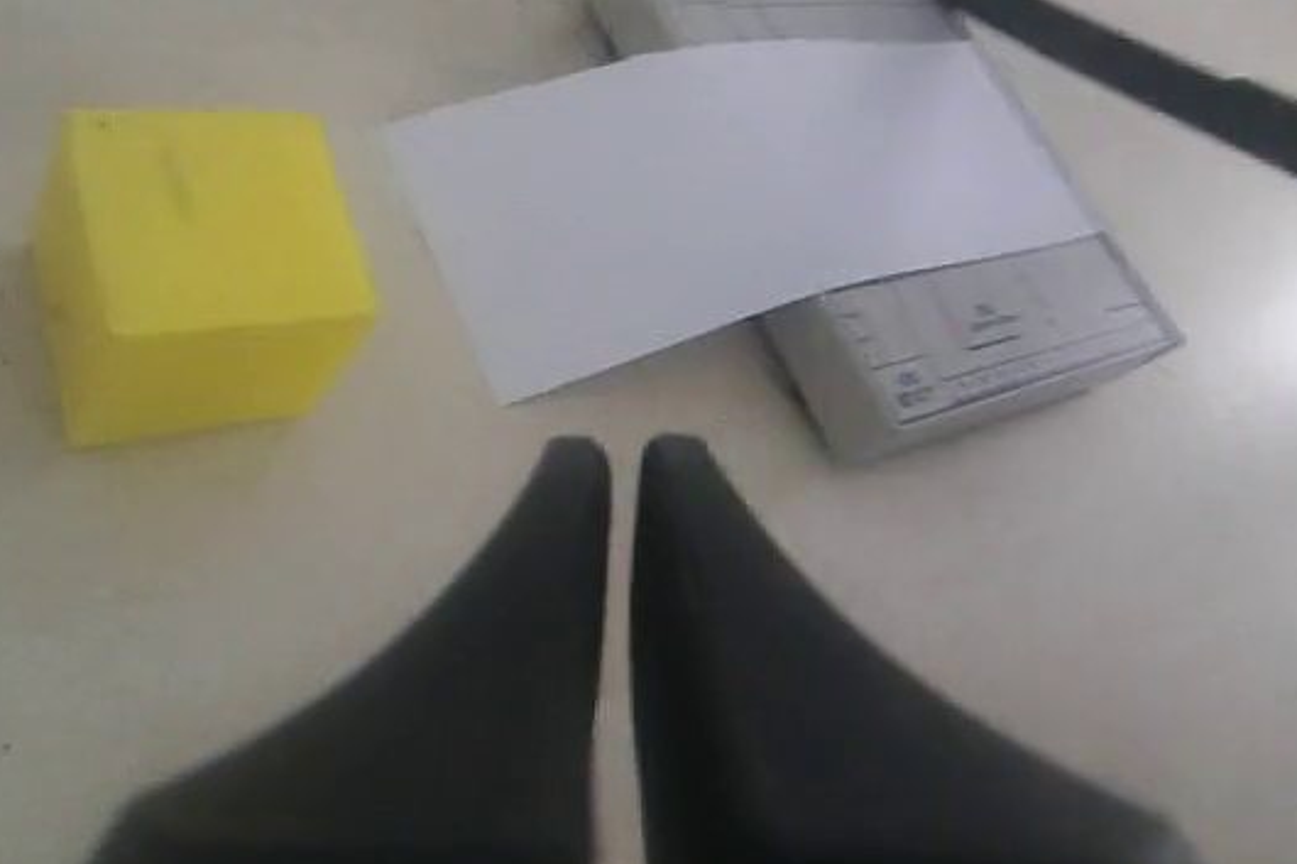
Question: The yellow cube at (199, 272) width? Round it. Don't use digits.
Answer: three inches

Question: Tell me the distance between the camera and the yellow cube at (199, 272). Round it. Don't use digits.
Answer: eleven inches

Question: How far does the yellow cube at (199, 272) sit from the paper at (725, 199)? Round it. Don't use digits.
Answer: eight inches

